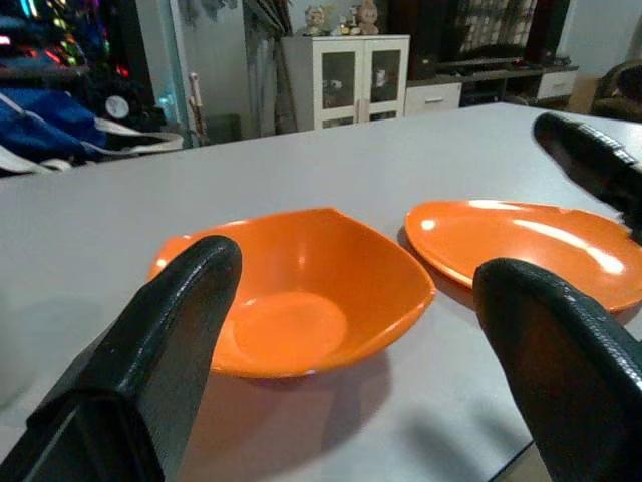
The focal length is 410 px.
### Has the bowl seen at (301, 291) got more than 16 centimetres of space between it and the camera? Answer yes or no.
Yes.

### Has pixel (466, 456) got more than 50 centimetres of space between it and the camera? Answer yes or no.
No.

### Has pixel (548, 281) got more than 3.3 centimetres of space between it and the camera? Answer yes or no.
Yes.

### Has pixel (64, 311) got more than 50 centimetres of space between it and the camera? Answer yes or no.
No.

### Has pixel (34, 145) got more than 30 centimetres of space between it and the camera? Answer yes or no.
Yes.

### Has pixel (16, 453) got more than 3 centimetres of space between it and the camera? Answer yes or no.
Yes.

